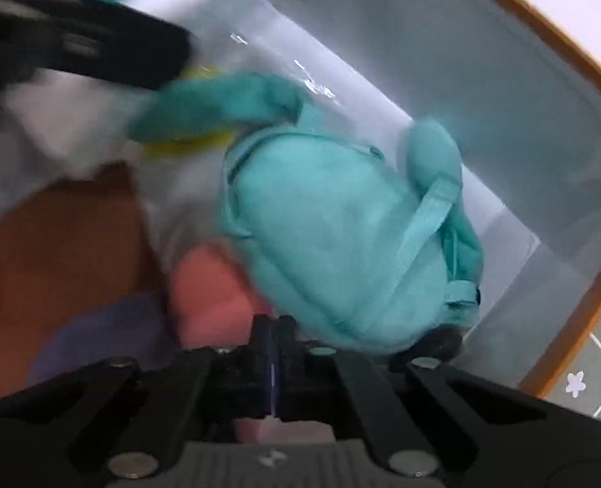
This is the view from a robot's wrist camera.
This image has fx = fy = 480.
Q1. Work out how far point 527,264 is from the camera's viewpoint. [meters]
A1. 0.215 meters.

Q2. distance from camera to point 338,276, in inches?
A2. 5.6 inches.

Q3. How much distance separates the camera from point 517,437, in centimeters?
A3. 6.7 centimeters.

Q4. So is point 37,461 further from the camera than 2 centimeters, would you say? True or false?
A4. True.

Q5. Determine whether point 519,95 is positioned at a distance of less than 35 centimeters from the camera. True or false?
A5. True.

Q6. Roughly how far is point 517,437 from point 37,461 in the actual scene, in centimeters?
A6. 7.3 centimeters.

